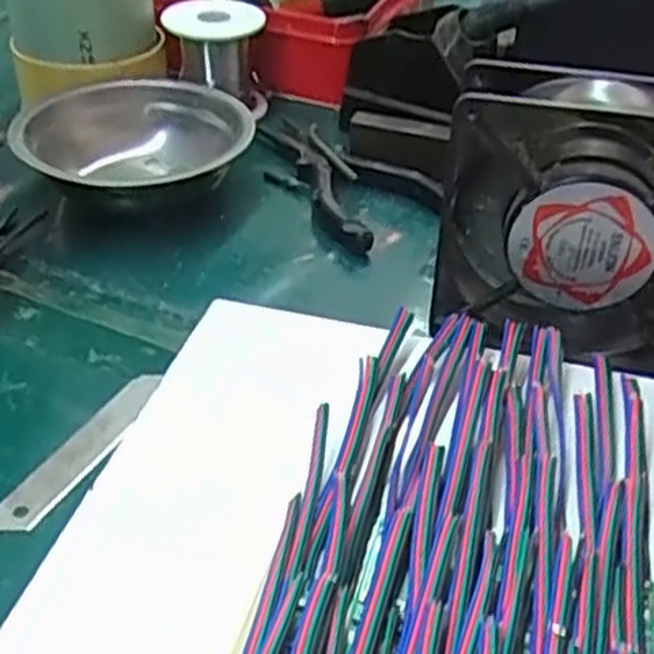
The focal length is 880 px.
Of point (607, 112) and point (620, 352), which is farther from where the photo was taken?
point (620, 352)

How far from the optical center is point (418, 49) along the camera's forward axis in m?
0.527

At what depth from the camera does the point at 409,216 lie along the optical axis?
19.51 inches

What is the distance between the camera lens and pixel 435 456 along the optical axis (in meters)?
0.292

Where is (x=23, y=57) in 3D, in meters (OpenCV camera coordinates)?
(-0.181, -0.161, 0.534)

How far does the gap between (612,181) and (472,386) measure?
0.108 meters

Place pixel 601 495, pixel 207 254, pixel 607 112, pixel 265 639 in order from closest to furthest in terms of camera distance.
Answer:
1. pixel 265 639
2. pixel 601 495
3. pixel 607 112
4. pixel 207 254

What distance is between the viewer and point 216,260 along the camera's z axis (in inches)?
17.95

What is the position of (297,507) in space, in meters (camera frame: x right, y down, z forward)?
(-0.009, 0.057, 0.278)

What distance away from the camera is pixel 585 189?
13.75 inches

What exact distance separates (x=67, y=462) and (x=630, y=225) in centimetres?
24.2

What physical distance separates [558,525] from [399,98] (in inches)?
13.58

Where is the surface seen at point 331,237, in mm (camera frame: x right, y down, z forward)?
(2, -48, 469)

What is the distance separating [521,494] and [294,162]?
0.987ft

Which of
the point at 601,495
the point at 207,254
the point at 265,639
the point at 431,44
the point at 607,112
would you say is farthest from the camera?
the point at 431,44

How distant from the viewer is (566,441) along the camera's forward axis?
29.4 cm

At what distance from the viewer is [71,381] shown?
14.93 inches

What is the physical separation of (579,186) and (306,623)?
0.203m

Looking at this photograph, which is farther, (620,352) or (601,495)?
(620,352)

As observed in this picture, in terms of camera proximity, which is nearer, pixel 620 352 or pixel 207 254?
pixel 620 352

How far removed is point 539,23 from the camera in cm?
54.2

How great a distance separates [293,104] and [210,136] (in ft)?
0.324

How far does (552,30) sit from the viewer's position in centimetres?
55.1
